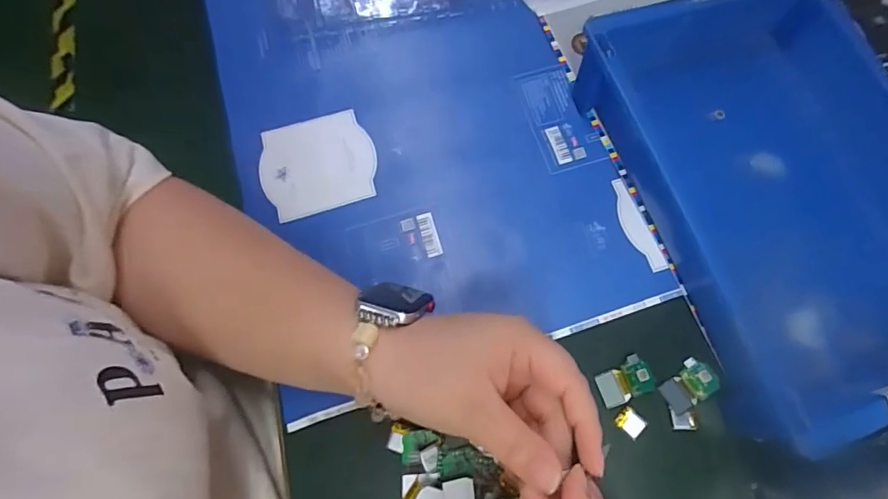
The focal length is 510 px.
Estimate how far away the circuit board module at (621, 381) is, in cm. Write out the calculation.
Edges: (599, 393), (650, 368)
True size: about 3.8 cm
Size in the image = sqrt((650 - 599)^2 + (393 - 368)^2) = 57 px
Depth = focal length * true size / size in the image = 510 * 3.8 / 57 = 34.0 cm
